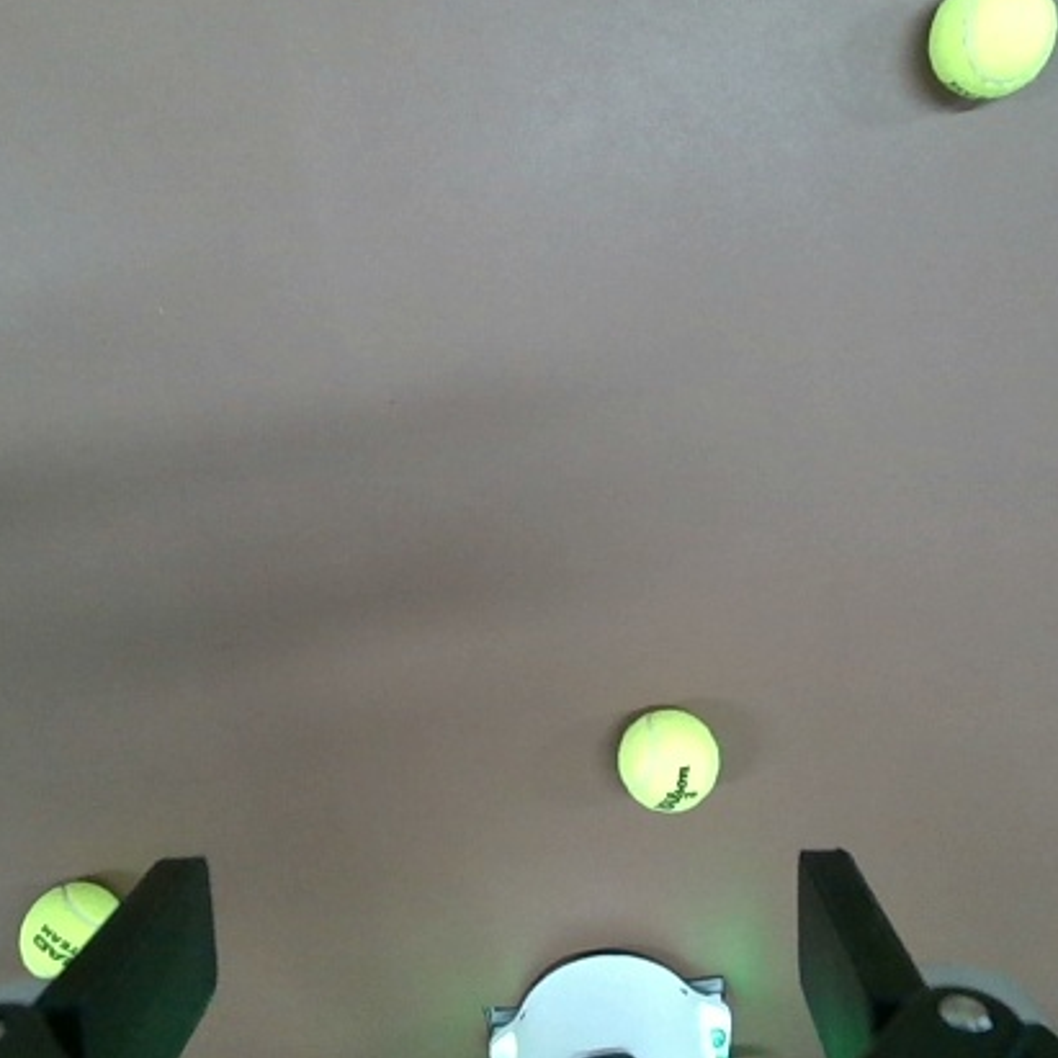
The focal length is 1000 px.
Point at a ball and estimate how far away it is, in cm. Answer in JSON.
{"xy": [992, 37], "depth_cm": 54.2}
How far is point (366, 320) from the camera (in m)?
0.622
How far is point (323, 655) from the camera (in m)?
0.686
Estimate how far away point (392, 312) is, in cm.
62.1
